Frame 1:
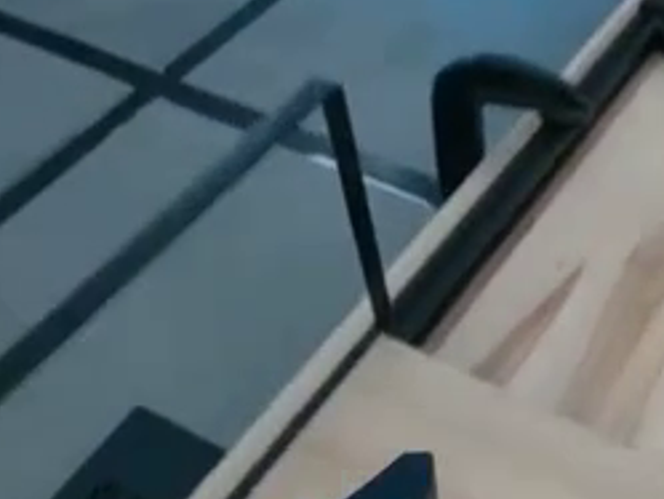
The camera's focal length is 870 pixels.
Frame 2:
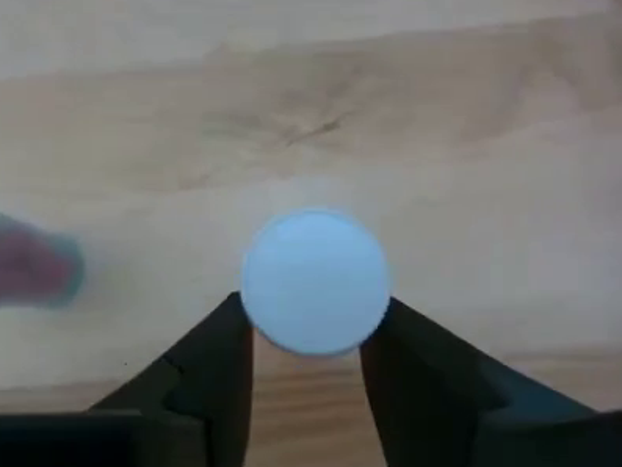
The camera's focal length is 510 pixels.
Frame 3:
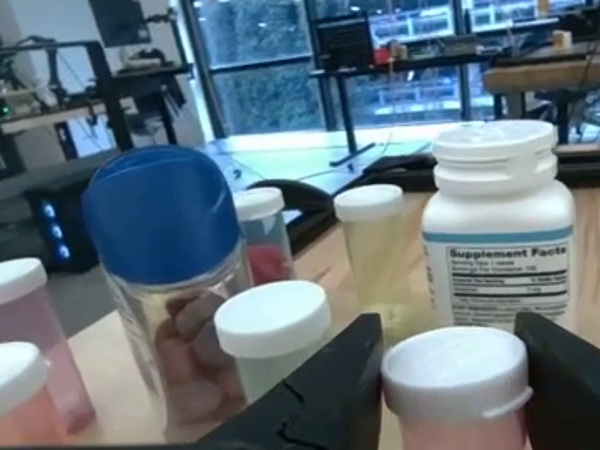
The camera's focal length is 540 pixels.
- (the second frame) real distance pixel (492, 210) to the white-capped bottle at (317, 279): 0.1 m
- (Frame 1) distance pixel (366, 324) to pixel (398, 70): 1.8 m
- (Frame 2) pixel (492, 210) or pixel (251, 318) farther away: Pixel (492, 210)
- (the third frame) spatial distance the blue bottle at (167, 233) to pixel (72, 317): 2.6 m
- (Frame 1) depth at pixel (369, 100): 2.1 m
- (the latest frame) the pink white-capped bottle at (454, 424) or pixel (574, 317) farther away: Pixel (574, 317)
